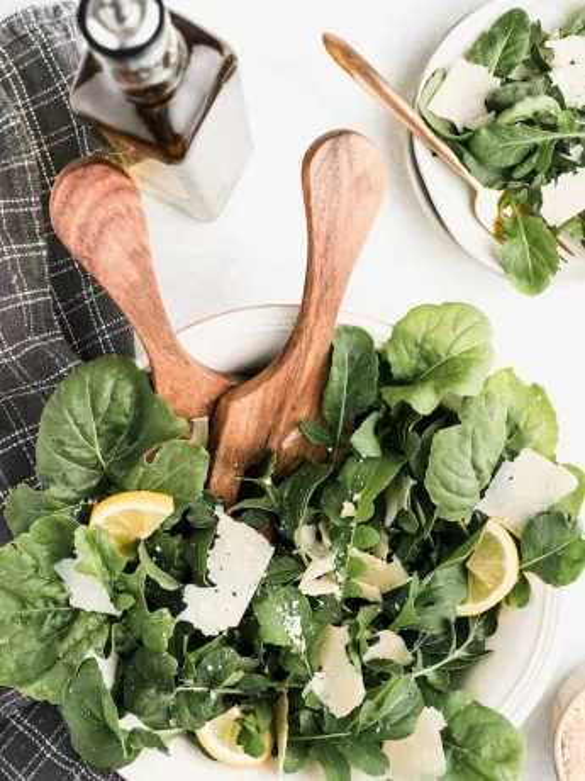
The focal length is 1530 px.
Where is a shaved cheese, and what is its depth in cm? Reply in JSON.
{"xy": [228, 578], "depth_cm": 84.1}
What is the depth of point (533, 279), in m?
0.918
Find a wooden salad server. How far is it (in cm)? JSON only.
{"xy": [309, 345], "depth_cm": 84.6}
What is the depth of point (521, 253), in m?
0.914
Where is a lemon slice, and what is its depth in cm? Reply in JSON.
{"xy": [490, 571], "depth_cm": 86.2}
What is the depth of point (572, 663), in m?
0.992
